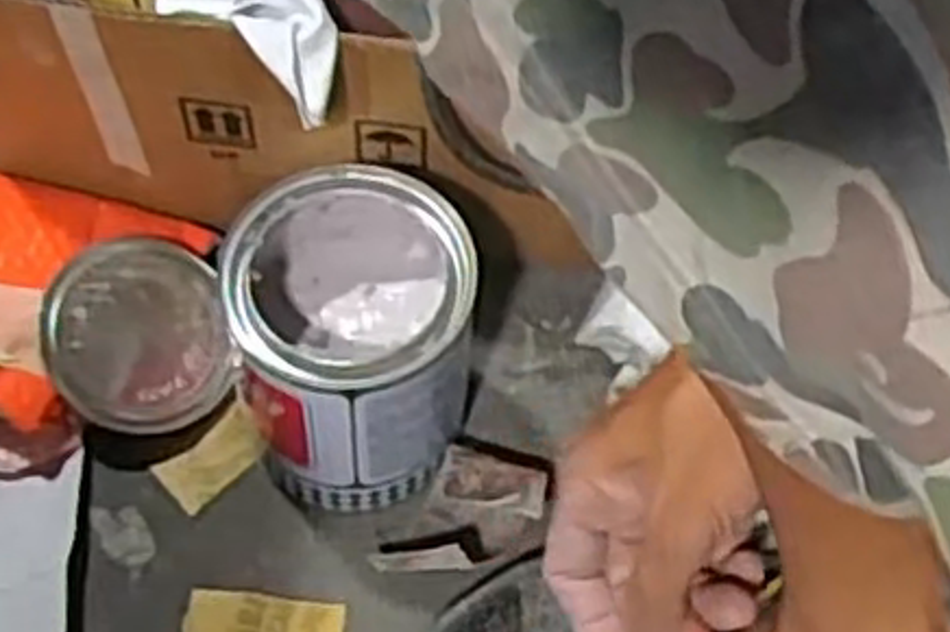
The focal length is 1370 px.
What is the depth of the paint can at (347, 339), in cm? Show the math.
Edges: (347, 164), (347, 513)
Actual span: about 15.6 cm
Span in pixels = 513 - 164 = 349 px
Depth = focal length * actual span / span in pixels = 1370 * 15.6 / 349 = 61.2 cm
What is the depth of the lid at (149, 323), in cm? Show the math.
Edges: (138, 236), (138, 436)
Actual span: about 9.6 cm
Span in pixels = 436 - 236 = 200 px
Depth = focal length * actual span / span in pixels = 1370 * 9.6 / 200 = 65.8 cm
